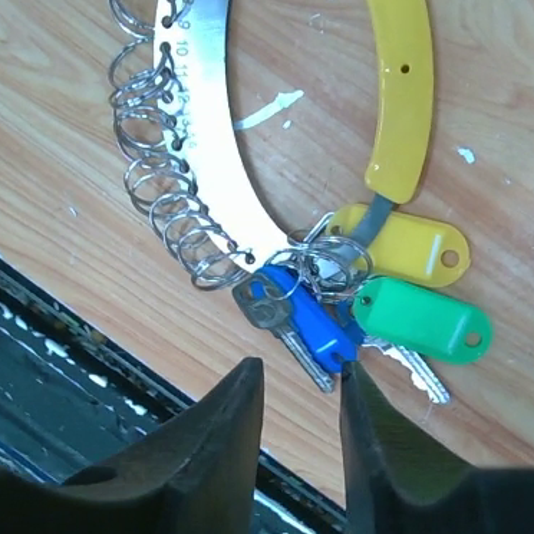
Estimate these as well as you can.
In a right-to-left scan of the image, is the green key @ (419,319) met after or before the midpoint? before
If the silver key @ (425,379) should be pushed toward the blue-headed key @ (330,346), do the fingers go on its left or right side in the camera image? right
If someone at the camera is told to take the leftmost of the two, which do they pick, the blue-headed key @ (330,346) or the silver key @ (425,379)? the blue-headed key
